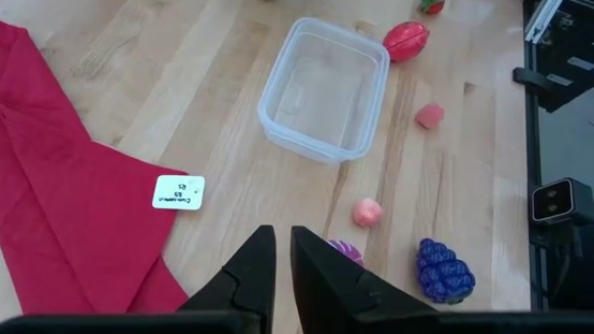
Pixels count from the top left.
Along the approach direction, how far must the gripper still advance to reach the cloth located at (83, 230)? Answer in meters. A rough figure will do. Just the number. Answer: 0.18
Which side of the fingers is the cloth on, and how far over? Answer in meters. A rough figure will do. Just the number. Count left as positive. Answer: 0.17
